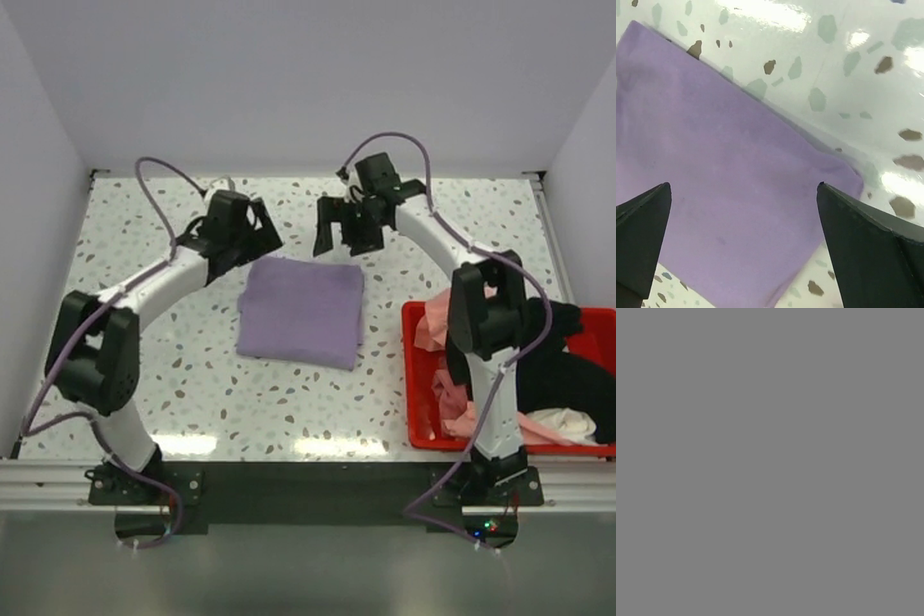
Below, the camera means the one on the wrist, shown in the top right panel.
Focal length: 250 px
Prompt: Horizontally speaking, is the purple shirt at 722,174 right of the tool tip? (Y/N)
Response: N

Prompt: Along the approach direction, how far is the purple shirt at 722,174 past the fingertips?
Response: 0.062 metres

